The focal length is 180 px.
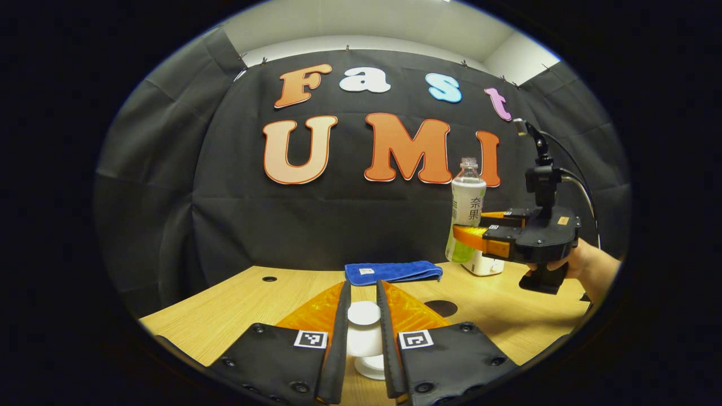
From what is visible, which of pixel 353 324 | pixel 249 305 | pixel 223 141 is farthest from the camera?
pixel 223 141

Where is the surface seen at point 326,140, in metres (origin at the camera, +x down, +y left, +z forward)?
(-0.299, 0.138, 0.657)

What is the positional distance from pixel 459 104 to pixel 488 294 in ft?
3.042

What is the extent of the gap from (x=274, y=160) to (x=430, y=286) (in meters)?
0.769

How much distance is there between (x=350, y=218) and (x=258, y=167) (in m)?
0.444

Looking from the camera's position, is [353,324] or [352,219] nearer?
[353,324]

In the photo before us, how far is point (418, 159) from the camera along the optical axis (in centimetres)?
67.0

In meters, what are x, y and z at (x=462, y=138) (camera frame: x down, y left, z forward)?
(-0.352, -0.458, 0.667)

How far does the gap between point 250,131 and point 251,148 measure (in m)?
0.106

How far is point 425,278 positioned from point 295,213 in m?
0.554

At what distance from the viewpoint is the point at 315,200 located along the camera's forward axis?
2.190ft

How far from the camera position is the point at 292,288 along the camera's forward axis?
492 millimetres

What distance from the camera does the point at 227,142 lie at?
568 millimetres

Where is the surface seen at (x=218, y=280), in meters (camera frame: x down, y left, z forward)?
(0.363, 0.624, 0.536)

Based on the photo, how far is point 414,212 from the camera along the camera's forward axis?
680mm

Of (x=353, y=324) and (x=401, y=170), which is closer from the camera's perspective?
(x=353, y=324)

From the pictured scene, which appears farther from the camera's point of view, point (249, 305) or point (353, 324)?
point (249, 305)

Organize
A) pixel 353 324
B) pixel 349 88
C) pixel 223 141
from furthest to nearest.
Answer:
1. pixel 349 88
2. pixel 223 141
3. pixel 353 324

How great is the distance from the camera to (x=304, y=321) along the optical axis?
0.260 feet

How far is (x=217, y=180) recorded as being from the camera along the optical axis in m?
0.557

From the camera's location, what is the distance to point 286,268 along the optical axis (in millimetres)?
675

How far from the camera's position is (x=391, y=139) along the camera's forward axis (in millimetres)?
670

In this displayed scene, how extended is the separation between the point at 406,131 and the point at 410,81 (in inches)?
14.33
